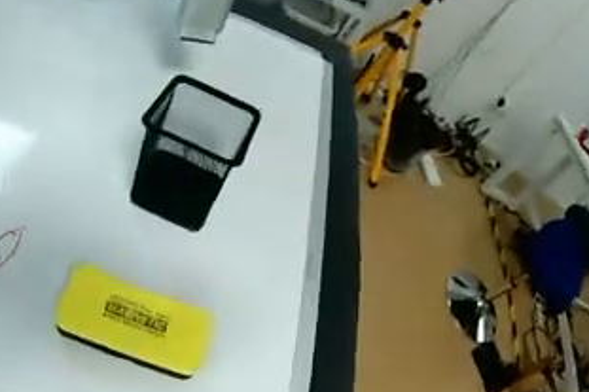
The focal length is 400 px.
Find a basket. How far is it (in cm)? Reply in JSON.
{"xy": [197, 127], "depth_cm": 33.6}
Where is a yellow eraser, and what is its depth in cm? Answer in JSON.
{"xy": [118, 317], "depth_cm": 25.8}
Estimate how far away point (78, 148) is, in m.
0.344
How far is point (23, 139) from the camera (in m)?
0.322
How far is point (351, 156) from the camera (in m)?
0.512
